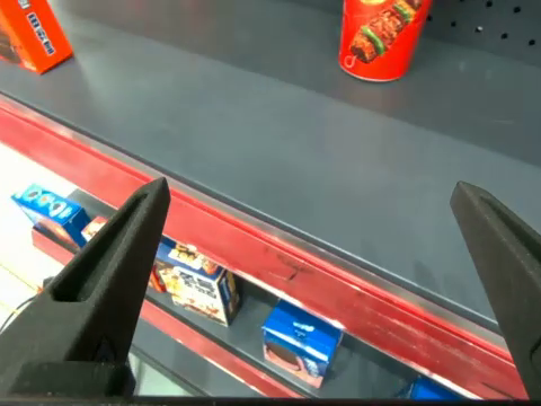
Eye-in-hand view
Between the spot at pixel (10,23) and the shelf can located at (384,34), the distance is 32.9 centimetres.
Between the spot at pixel (517,105) and the spot at pixel (221,352), the distance is 52.0 centimetres.
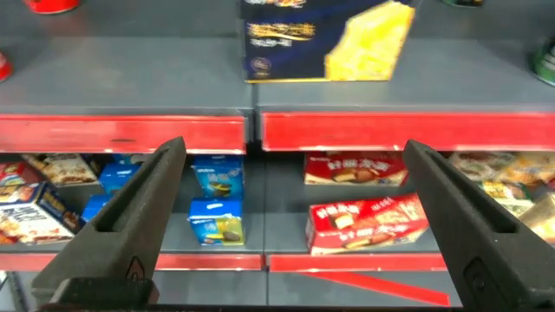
Between the spot at pixel (81,47) and the dark blue box located at (325,39), the distance is 32.3 centimetres.
Between the spot at pixel (512,146) and the spot at pixel (230,281), the distance is 80.2 centimetres.
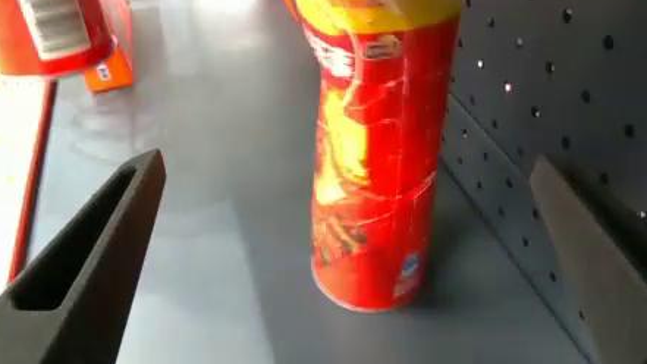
Between the small can located at (380,138) and the spot at pixel (630,168), the distance is 10.7 centimetres.
Between the spot at pixel (411,68) and the spot at pixel (104,257), the distance is 11.7 centimetres.
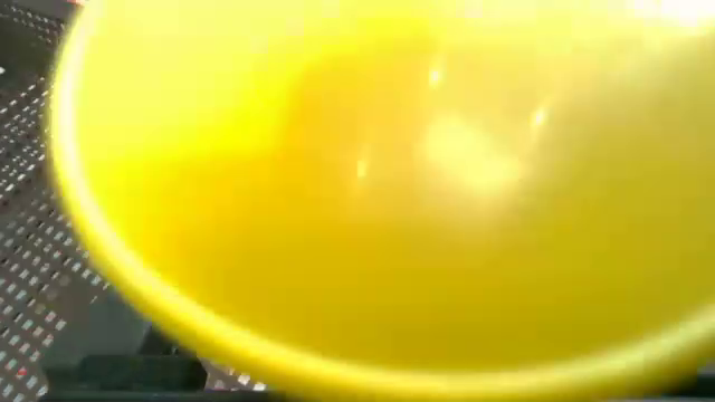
Between the spot at pixel (37,211) and the spot at pixel (41,176), the distance is 3.4 centimetres.
Between the spot at pixel (57,248) and the spot at pixel (36,277), the distance is 2.4 centimetres.
